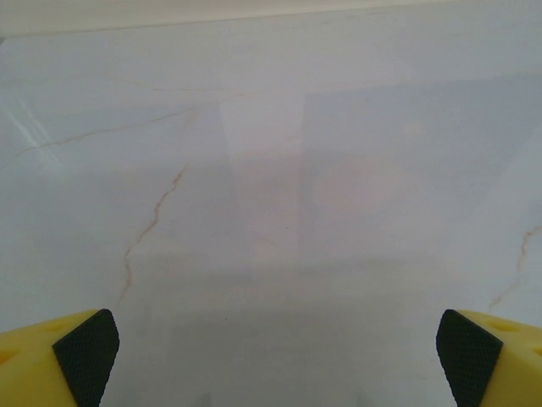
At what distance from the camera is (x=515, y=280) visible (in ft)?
0.547

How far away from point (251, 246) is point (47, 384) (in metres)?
0.123

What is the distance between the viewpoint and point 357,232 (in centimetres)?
18.8

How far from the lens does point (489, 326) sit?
79mm

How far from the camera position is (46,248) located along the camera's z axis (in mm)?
190

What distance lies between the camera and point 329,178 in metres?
0.213

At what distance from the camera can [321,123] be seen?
24.7 cm

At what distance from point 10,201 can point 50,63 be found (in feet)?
0.589

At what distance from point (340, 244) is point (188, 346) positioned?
3.65 inches

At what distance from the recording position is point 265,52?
31.3cm

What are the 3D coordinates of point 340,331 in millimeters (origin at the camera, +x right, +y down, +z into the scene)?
(32, 60, 155)

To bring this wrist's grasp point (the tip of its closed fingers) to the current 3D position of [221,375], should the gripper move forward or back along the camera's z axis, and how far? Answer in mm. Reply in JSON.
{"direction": "forward", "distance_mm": 52}

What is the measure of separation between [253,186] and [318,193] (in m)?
0.041

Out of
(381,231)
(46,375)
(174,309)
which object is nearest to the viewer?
(46,375)

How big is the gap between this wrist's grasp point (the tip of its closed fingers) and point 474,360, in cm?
4.9

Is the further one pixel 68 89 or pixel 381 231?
pixel 68 89

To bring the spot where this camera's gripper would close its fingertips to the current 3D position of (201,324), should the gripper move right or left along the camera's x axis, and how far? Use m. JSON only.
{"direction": "left", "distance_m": 0.035}

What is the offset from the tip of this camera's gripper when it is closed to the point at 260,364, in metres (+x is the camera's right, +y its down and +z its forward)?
(-0.006, 0.037, 0.054)

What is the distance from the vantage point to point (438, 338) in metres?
0.094

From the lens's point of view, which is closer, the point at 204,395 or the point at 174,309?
the point at 204,395

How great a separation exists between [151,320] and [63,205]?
0.103 metres

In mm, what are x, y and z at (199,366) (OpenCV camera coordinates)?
(-32, 73, 148)

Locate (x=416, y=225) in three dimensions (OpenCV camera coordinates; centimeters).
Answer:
(8.3, 1.3, 18.9)

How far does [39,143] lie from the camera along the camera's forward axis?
0.248m

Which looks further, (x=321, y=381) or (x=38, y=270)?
(x=38, y=270)

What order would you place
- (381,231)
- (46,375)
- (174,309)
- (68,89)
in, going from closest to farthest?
1. (46,375)
2. (174,309)
3. (381,231)
4. (68,89)

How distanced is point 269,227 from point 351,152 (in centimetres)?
8.2
